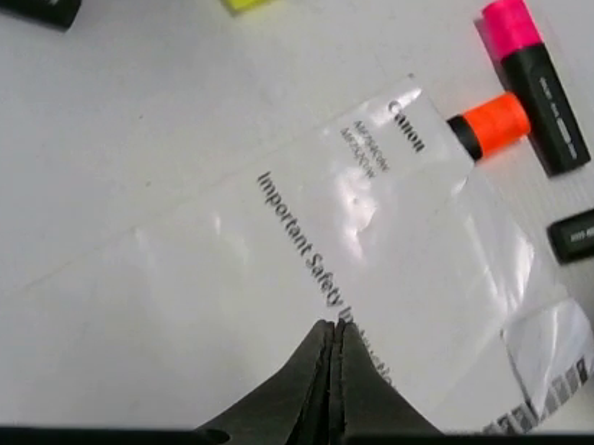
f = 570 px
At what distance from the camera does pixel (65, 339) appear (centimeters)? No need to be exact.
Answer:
Approx. 28 cm
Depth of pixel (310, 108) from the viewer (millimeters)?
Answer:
Approx. 318 mm
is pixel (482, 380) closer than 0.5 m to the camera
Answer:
Yes
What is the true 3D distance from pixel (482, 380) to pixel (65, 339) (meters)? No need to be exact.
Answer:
Approx. 0.20 m
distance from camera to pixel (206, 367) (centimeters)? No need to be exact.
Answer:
Approx. 27 cm
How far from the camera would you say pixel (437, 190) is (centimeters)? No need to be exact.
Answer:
Approx. 28 cm
